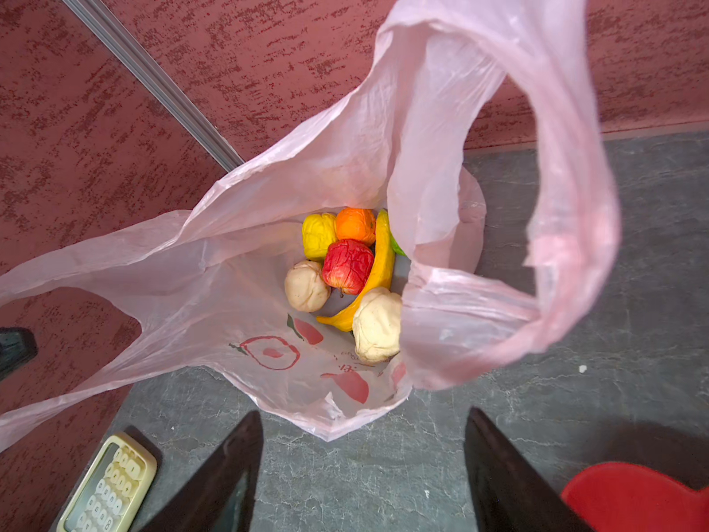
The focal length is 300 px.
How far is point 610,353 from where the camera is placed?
0.899 feet

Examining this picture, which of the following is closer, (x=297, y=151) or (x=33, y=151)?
(x=297, y=151)

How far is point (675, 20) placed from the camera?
28.3 cm

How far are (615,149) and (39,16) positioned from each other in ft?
2.762

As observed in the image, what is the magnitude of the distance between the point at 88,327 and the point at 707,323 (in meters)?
0.827

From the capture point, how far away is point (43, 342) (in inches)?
19.24

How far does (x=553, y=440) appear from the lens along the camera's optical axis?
0.264 metres

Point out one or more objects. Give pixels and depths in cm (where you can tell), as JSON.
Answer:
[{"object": "plastic bag", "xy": [215, 285]}, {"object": "loose handle", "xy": [574, 221]}, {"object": "yellow fruit", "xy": [319, 235], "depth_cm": 39.2}, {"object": "banana", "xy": [379, 271], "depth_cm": 34.2}, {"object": "red fruit", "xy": [348, 266], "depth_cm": 35.2}]

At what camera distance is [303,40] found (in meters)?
0.429

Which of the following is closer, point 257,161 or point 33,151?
point 257,161

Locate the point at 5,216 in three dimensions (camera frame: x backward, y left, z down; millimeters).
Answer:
(-443, 512, -68)

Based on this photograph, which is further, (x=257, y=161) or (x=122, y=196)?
(x=122, y=196)

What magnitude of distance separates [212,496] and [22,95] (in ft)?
2.184

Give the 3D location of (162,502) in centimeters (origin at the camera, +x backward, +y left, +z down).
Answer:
(-40.9, 25.6, 29.4)

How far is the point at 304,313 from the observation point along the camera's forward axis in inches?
14.57

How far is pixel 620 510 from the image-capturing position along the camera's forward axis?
0.684 ft

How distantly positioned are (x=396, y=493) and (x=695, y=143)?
1.569 ft

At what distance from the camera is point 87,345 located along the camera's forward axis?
53.8 cm
